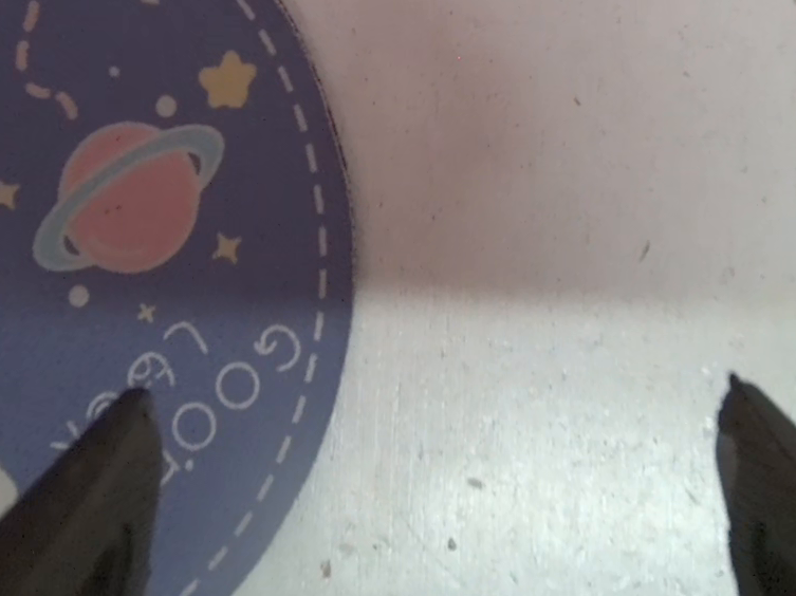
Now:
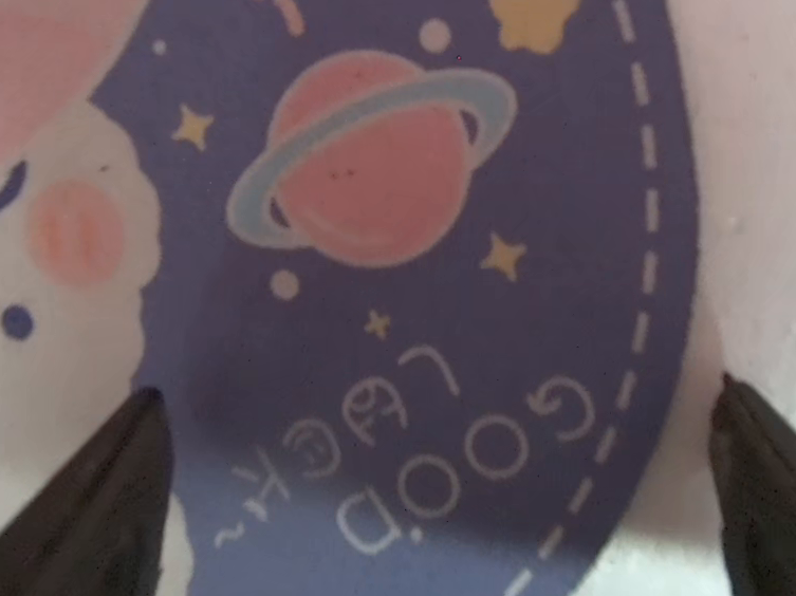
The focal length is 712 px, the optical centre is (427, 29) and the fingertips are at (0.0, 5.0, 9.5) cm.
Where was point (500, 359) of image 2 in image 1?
[232, 321]
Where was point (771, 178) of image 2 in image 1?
[393, 166]
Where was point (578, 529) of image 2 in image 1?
[301, 435]
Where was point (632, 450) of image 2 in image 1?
[329, 369]
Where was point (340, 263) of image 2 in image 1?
[116, 273]
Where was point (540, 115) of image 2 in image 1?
[240, 148]
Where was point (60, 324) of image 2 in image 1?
out of view
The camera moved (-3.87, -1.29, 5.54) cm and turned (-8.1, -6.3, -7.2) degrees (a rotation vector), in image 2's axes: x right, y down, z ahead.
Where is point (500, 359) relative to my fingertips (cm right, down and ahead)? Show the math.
Match in image 1: (232, 321)
Lens distortion: small
Without the rotation = (232, 321) rotated by (8.1, 6.3, 7.2) degrees = (294, 184)
Shift in x = 294 − 500 = -206 px
Pixels from centre = 294 − 427 = -133 px
Depth = (focal length × move right − pixels from centre × move ahead) / shift = (712 × (-3.87) − (-133) × 5.54) / (-206) = (-2755.44 − (-736.82)) / (-206) = -2018.62 / (-206) = 9.8 cm
Right of the camera ≈ 1.0 cm
Down from the camera ≈ 4.3 cm
Offset = (right, down, depth) − fingertips = (1.0, 4.3, 9.8) − (0.0, 5.0, 9.5) = (1.0, -0.7, 0.3) cm
Is that point where the fingertips would close? maybe
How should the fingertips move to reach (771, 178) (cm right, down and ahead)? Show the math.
Match in image 1: (393, 166)
Lens distortion: small
Without the rotation = (393, 166) rotated by (8.1, 6.3, 7.2) degrees = (461, 64)
Shift in x = 461 − 771 = -310 px
Pixels from centre = 461 − 427 = 34 px
Depth = (focal length × move right − pixels from centre × move ahead) / shift = (712 × (-3.87) − 34 × 5.54) / (-310) = (-2755.44 − 188.36) / (-310) = -2943.8 / (-310) = 9.5 cm
Right of the camera = (x − centre x) × depth / focal length = (771 − 427) × 9.5 / 712 = 4.6 cm
Down from the camera = (y − centre y) × depth / focal length = (178 − 29) × 9.5 / 712 = 2.0 cm
Offset = (right, down, depth) − fingertips = (4.6, 2.0, 9.5) − (0.0, 5.0, 9.5) = (4.6, -3.0, 0.0) cm
Is that point where the fingertips would close? no
